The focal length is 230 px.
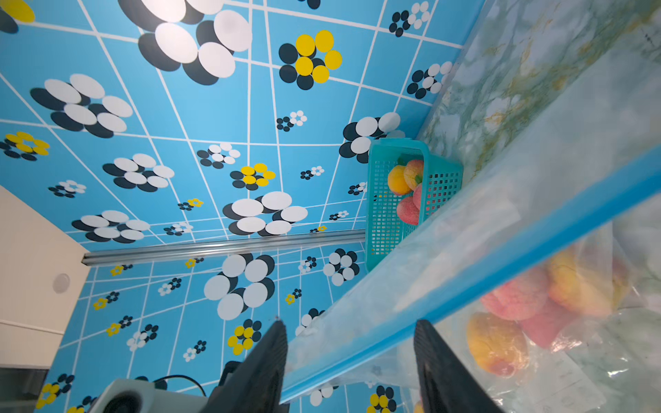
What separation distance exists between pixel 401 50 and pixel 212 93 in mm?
365

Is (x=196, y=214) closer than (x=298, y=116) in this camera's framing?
No

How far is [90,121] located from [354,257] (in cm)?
78.1

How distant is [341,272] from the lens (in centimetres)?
86.8

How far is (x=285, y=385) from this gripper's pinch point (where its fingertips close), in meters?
0.110

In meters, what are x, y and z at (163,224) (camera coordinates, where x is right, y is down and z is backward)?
(-0.536, 0.061, -0.684)

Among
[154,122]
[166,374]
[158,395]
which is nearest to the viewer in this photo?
[158,395]

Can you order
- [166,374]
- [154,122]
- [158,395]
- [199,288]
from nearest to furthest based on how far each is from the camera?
[158,395] < [154,122] < [166,374] < [199,288]

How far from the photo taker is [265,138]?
20.57 inches

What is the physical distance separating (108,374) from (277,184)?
0.655 metres

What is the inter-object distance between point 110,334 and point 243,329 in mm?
363

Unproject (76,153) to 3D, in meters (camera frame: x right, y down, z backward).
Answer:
(-0.550, -0.094, -0.475)

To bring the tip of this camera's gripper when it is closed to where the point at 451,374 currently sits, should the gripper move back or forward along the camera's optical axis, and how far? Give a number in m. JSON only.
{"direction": "back", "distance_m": 0.027}

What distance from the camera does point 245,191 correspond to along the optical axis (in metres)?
0.639

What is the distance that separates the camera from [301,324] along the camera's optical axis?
2.492ft

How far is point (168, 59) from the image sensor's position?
1.224ft

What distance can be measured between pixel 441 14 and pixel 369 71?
5.77 inches

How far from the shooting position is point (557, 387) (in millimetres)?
279

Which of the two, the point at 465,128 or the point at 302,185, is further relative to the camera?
the point at 302,185

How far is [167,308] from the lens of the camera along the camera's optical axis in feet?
2.329

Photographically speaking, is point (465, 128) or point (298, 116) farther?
point (298, 116)

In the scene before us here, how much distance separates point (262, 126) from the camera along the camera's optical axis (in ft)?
1.632

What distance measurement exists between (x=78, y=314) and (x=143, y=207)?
377mm

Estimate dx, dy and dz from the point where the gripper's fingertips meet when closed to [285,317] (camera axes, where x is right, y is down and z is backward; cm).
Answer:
(-19.1, 30.3, -66.5)

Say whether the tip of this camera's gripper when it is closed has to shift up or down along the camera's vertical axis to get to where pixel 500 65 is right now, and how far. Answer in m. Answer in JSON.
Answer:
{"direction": "up", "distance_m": 0.246}

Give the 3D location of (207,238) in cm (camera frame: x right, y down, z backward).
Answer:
(-46.2, 11.5, -78.0)

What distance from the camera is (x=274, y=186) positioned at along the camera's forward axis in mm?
646
